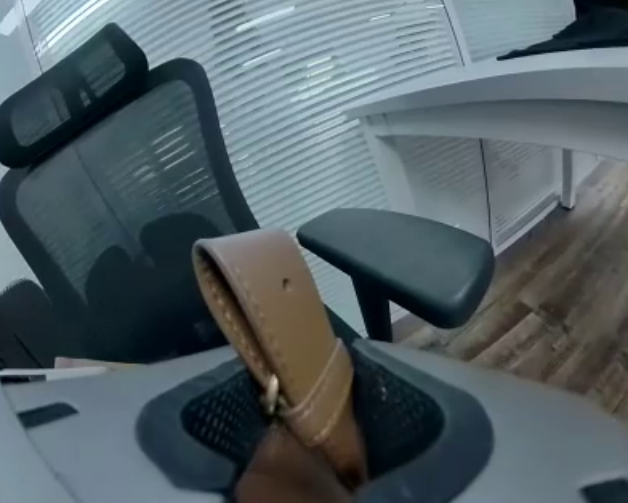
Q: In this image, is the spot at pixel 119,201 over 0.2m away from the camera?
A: yes
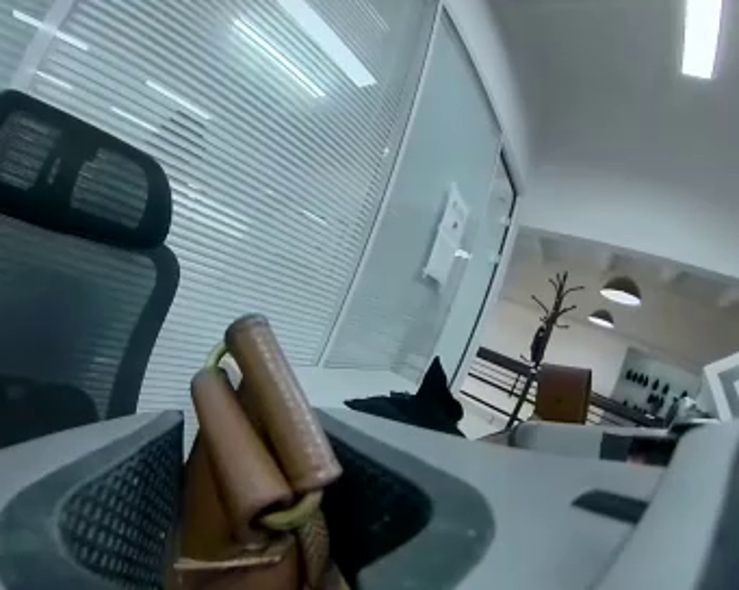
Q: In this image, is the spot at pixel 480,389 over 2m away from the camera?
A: yes
